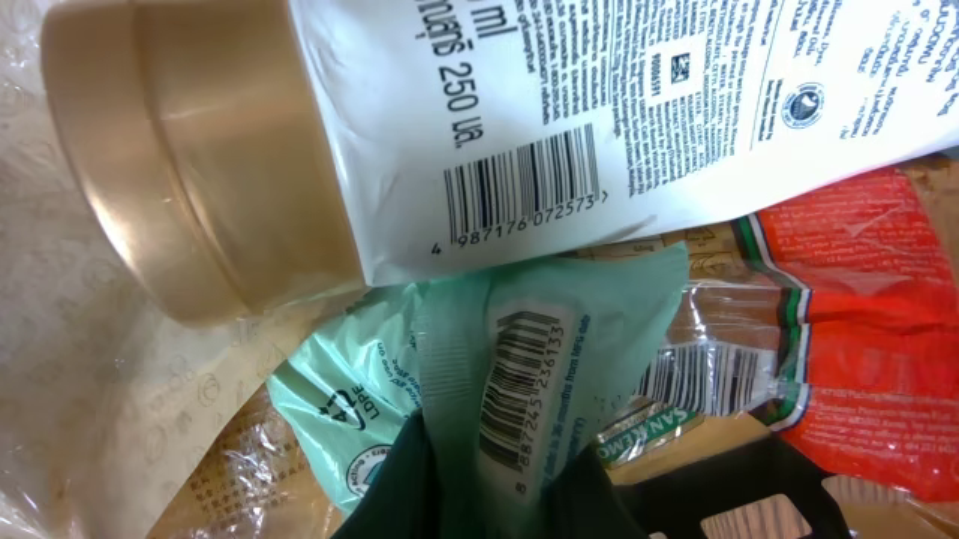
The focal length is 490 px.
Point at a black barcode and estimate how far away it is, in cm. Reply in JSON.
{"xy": [541, 177], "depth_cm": 7.2}
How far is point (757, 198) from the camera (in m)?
0.093
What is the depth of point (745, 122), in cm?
8.1
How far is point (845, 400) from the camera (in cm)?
8.9
